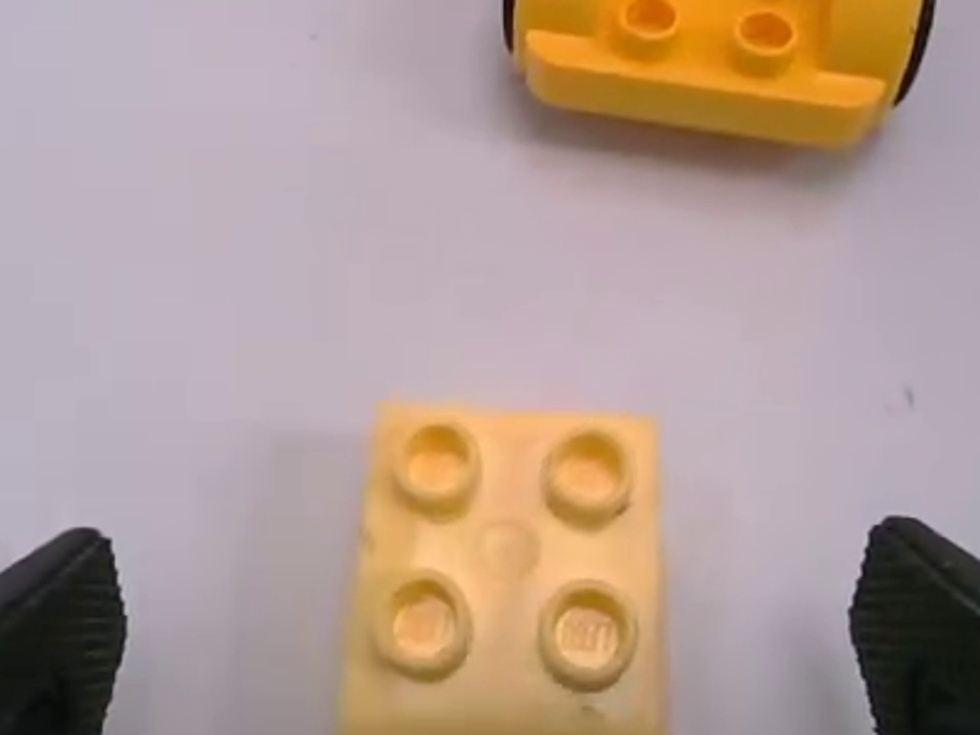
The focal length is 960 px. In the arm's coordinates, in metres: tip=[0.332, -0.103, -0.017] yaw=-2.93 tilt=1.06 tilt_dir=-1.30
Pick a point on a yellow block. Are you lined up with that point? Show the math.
Yellow block: pixel (504, 638)
Spot straight below the gripper: (493, 586)
Gap right in the picture ≈ 0.001 m
Gap up in the picture ≈ -0.005 m
Picture right, in the arm's axes = (cos(yaw), sin(yaw)) = (cos(-2.93), sin(-2.93)) = (-0.978, -0.210)
Picture up, in the arm's axes = (-sin(yaw), cos(yaw)) = (0.210, -0.978)
Move = gap right × picture right + gap up × picture up = 0.001 × (-0.978, -0.210) + (-0.005) × (0.210, -0.978) = (-0.002, 0.005) m
Goal = tip + move = (0.332, -0.103) + (-0.002, 0.005) = (0.330, -0.098) m
Distance to move = √((-0.002)² + 0.005²) = 0.005 m
Lined up (within 0.02 m)? 0.005 < 0.02, so yes
